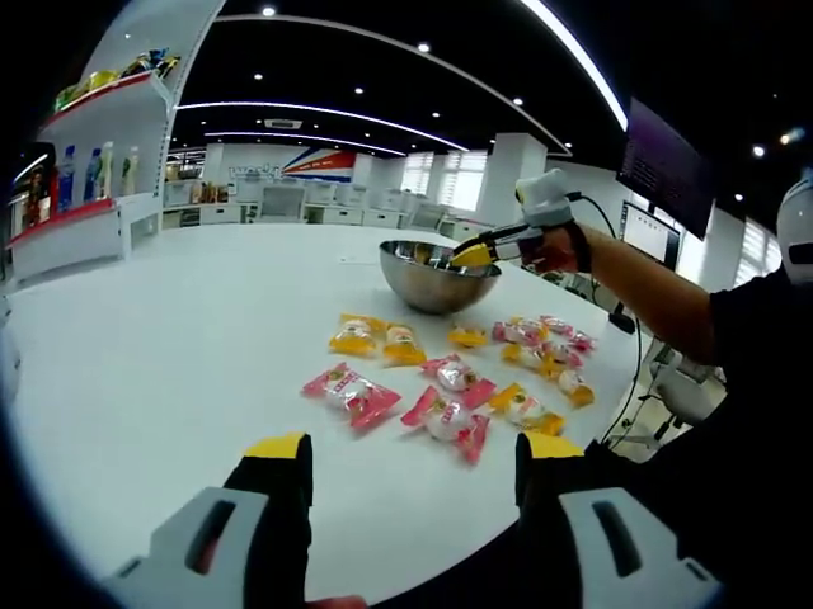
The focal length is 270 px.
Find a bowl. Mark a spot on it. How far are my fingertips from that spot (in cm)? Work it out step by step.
Where the fingertips would meet: pixel (409, 412), depth ≈ 12.4 cm
Bowl: pixel (438, 288), depth ≈ 35.1 cm
Ahead = object depth − fingertip depth = 35.1 − 12.4 = 22.7 cm
Right of the fingertips ≈ 3.5 cm
Down from the fingertips ≈ -7.7 cm
Straight-line distance = √(ahead² + right² + down²) = √(22.7² + 3.5² + (-7.7)²) = 24.2 cm
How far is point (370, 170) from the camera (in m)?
6.29
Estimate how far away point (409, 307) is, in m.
0.44
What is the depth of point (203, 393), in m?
0.17
